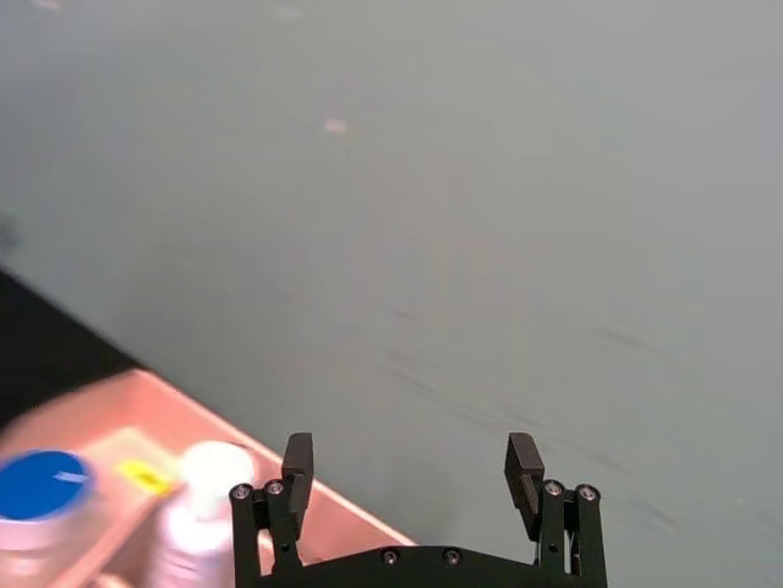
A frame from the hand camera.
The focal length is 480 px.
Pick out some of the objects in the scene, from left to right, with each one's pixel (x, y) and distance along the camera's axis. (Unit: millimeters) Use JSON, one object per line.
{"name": "jar with blue lid", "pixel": [47, 496], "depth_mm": 257}
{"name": "white capped bottle", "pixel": [193, 545], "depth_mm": 246}

